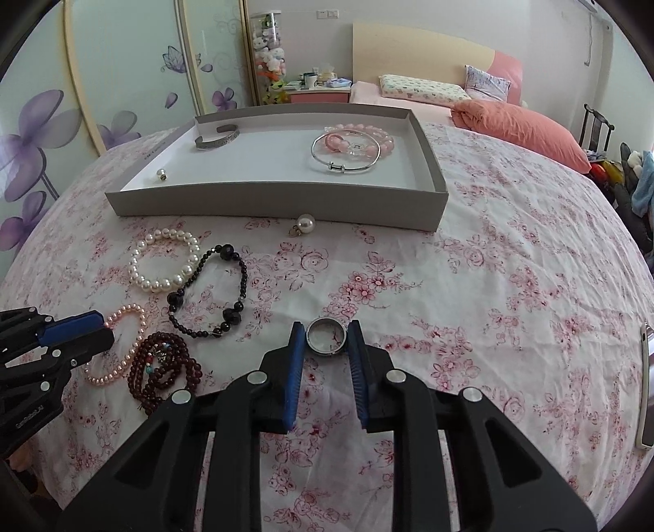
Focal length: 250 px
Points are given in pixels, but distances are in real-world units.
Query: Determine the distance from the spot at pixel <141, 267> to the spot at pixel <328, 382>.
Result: 167 mm
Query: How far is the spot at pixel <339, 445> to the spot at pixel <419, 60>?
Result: 2253 mm
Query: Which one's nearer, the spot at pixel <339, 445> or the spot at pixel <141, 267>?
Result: The spot at pixel <339, 445>
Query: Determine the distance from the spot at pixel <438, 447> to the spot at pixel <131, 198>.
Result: 281 mm
